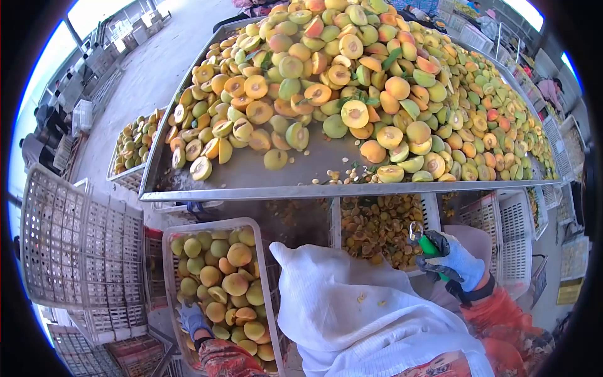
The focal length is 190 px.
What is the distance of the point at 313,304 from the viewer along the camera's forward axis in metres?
0.30

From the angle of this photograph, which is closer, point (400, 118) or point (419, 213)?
point (400, 118)

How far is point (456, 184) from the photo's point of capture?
35.9 cm

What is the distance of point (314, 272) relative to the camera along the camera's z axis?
0.35 metres

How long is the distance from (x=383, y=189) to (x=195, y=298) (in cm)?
59.9

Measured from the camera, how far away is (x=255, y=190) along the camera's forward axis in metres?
0.39

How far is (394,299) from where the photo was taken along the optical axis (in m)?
0.38

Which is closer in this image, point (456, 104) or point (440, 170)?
point (440, 170)

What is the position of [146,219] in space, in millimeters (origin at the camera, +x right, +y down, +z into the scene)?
(-949, 158, 873)

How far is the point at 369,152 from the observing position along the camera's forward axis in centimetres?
44.3

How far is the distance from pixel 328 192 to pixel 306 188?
0.04 meters

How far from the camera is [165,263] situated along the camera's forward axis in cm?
48.3

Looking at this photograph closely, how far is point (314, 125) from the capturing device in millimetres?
499

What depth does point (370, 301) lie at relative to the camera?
362mm

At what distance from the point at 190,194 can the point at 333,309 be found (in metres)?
0.40

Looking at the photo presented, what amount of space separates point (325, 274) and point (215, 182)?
0.35 meters

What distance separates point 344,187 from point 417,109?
281 millimetres

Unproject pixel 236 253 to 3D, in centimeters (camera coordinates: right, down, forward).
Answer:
(-18.6, 16.6, 49.0)

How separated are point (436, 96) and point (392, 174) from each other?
292 millimetres

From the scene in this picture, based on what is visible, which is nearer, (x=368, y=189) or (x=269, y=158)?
(x=368, y=189)

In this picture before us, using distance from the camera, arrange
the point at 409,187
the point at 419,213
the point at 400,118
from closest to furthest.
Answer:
the point at 409,187, the point at 400,118, the point at 419,213

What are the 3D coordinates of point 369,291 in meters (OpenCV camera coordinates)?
(0.146, 0.218, 0.373)

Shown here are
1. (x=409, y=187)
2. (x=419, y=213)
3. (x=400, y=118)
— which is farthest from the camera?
(x=419, y=213)
